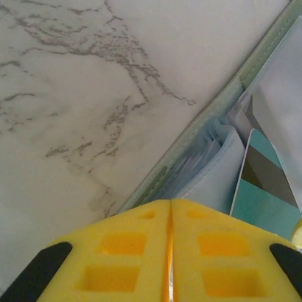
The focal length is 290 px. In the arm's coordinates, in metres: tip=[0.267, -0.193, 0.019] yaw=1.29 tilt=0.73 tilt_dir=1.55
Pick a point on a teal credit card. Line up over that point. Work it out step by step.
Teal credit card: pixel (267, 184)
Where the gripper would land: (154, 202)
Gap right in the image ≈ 0.049 m
Gap up in the image ≈ -0.006 m (as if seen from straight overhead; perspective puts the point's pixel above the landing spot)
Image right, in the arm's axes = (cos(yaw), sin(yaw)) = (cos(1.29), sin(1.29)) = (0.277, 0.961)
Image up, in the arm's axes = (-sin(yaw), cos(yaw)) = (-0.961, 0.277)
Move = gap right * image right + gap up * image up = 0.049 * (0.277, 0.961) + (-0.006) * (-0.961, 0.277) = (0.019, 0.045) m
New position = tip + move = (0.267, -0.193) + (0.019, 0.045) = (0.286, -0.148) m
Length of the move = sqrt(0.019^2 + 0.045^2) = 0.049 m
Lined up already (within 0.02 m)? 0.049 >= 0.02, so no
